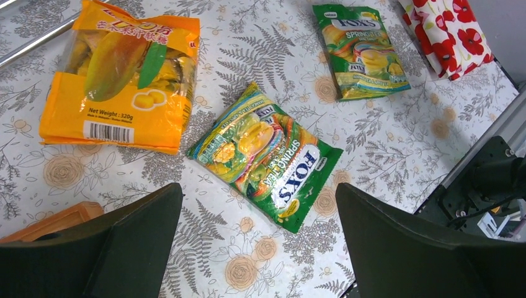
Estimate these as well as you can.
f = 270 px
forward reach from the gripper tips to the bag at (119, 102):
5.2 in
the bag at (119, 102) lateral offset from jaws:
left by 5.8 in
